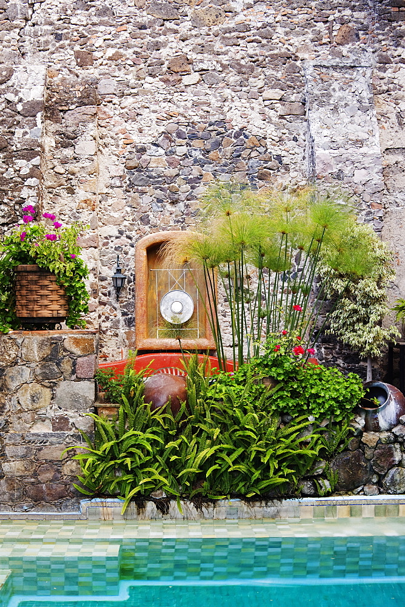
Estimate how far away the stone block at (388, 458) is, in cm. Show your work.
Edge pixels: (383, 444), (383, 474)
Real span ≈ 22.2 cm
Span in the image = 474 - 444 = 30 px
Focal length ≈ 590 px
Depth = focal length × real span / span in the image = 590 × 22.2 / 30 = 436.6 cm
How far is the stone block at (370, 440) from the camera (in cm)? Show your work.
Edge pixels: (361, 439), (378, 439)
Real span ≈ 13.0 cm
Span in the image = 378 - 361 = 17 px
Depth = focal length × real span / span in the image = 590 × 13.0 / 17 = 451.2 cm
